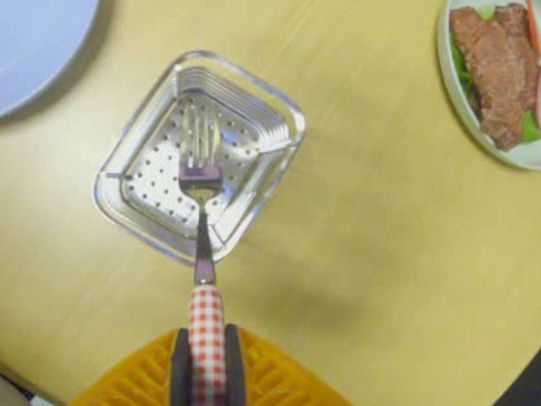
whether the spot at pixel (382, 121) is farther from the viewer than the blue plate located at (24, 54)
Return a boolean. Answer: True
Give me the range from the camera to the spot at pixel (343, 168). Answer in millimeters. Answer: 319 millimeters
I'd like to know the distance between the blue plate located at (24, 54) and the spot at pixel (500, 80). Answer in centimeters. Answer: 37.1 centimeters
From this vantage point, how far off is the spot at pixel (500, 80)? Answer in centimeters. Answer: 29.2 centimeters
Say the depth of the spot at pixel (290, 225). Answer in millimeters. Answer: 315 millimeters
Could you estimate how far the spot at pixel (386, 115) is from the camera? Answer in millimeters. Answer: 322 millimeters
